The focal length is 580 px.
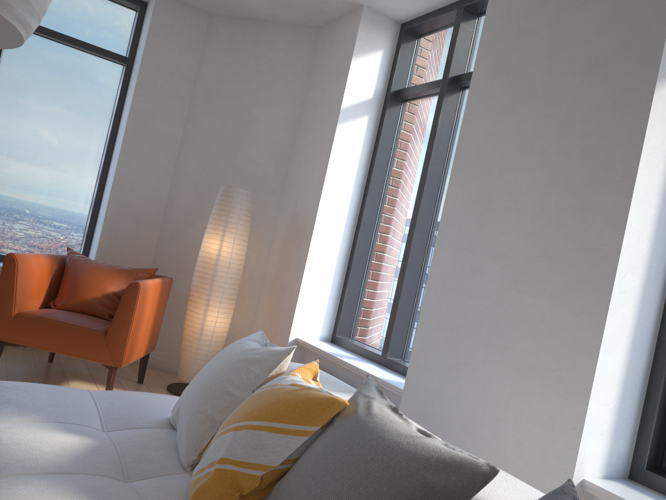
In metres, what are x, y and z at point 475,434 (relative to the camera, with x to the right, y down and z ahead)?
(0.61, 0.79, 2.46)

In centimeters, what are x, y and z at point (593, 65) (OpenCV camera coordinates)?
(105, -75, 233)

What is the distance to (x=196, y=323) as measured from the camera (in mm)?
4127

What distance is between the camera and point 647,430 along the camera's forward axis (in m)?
2.20

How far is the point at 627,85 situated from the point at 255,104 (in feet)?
10.3

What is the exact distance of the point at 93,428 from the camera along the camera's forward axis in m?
2.03

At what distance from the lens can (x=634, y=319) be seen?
2.15 meters

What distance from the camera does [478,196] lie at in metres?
2.74

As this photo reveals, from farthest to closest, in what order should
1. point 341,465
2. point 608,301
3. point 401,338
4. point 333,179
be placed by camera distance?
1. point 333,179
2. point 401,338
3. point 608,301
4. point 341,465

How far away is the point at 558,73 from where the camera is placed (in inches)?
97.5

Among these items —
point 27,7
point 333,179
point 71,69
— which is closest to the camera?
point 27,7

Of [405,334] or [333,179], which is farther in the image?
[333,179]

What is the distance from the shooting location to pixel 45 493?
1451mm

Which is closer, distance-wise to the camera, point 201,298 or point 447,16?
point 447,16

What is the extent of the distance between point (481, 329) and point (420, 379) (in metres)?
0.45

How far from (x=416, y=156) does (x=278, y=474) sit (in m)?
2.86

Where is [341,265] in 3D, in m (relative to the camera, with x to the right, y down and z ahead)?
(0.06, 0.12, 4.19)

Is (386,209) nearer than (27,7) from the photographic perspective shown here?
No

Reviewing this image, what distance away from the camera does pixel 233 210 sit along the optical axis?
417 centimetres

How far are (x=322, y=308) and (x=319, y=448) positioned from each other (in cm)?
271

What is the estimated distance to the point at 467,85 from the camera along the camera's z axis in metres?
3.66

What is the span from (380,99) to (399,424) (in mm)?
3210

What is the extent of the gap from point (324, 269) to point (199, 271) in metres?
0.90
